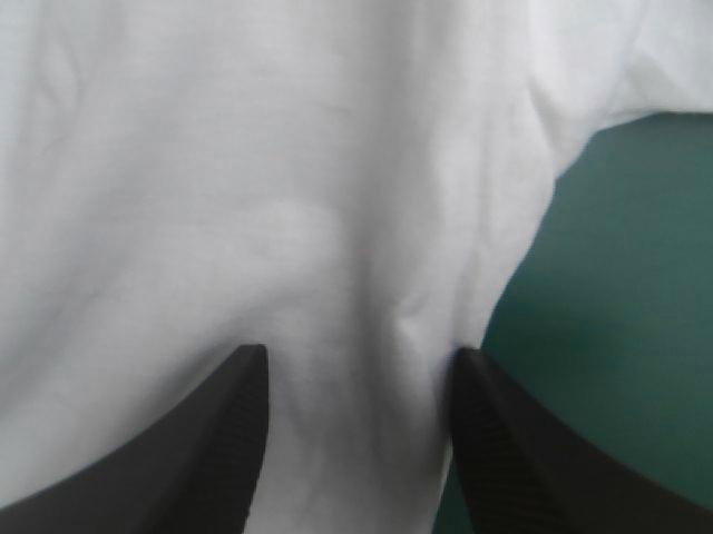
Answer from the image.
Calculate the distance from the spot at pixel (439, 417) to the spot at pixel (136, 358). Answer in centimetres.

That's roughly 6.5 centimetres.

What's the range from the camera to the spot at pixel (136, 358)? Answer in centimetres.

The depth is 11.6 centimetres.

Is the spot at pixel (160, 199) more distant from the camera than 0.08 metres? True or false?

true

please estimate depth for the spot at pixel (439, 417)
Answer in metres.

Close to 0.116 metres.

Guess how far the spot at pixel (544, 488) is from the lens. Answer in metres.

Depth: 0.071 metres.

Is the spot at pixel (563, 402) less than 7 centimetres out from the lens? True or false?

false

